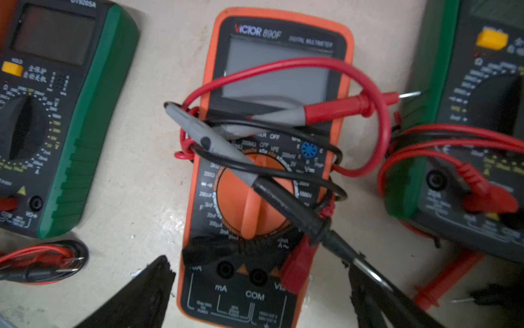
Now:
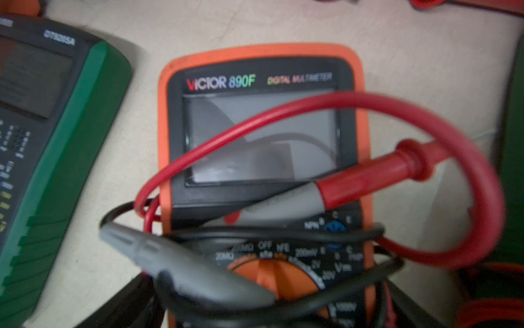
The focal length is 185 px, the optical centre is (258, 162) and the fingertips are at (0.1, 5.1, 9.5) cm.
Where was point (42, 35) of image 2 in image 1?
[69, 1]
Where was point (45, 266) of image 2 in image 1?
[87, 184]
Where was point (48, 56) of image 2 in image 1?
[75, 18]
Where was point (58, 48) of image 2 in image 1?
[83, 11]
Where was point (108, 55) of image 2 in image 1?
[121, 16]
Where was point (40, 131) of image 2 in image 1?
[77, 74]
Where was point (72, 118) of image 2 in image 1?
[100, 65]
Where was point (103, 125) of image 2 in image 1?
[120, 74]
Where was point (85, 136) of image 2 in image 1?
[109, 81]
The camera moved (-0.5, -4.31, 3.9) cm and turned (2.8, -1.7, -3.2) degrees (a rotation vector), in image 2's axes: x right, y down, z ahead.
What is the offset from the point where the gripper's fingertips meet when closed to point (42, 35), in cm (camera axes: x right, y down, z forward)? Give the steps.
Same point in image 1: (69, 1)
Lens distortion: small
Corrected for the turn = (69, 1) rotated by (-2.8, 1.7, 3.2) degrees = (95, 11)
Shift in x = 95 - 42 = 53 px
Pixels from centre = 95 - 258 = -163 px
Depth = (focal length * move right - pixels from centre * move ahead) / shift = (185 * (-0.5) - (-163) * 3.9) / 53 = (-92.5 - (-635.7)) / 53 = 543.2 / 53 = 10.2 cm
Right of the camera ≈ -12.0 cm
Down from the camera ≈ -6.5 cm
From the fingertips = (right, down, depth) - fingertips = (-12.0, -6.5, 10.2) - (0.1, 5.1, 9.5) = (-12.1, -11.6, 0.7) cm
Between the fingers? no
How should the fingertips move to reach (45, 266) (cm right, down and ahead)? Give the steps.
Same point in image 1: (87, 184)
Lens distortion: small
Corrected for the turn = (87, 184) rotated by (-2.8, 1.7, 3.2) degrees = (95, 183)
Shift in y = 183 - 266 = -83 px
Pixels from centre = 183 - 162 = 21 px
Depth = (focal length * move down - pixels from centre * move ahead) / shift = (185 * (-4.31) - 21 * 3.9) / (-83) = (-797.35 - 81.9) / (-83) = -879.25 / (-83) = 10.6 cm
Right of the camera ≈ -12.3 cm
Down from the camera ≈ 5.6 cm
From the fingertips = (right, down, depth) - fingertips = (-12.3, 5.6, 10.6) - (0.1, 5.1, 9.5) = (-12.4, 0.5, 1.1) cm
Between the fingers? no
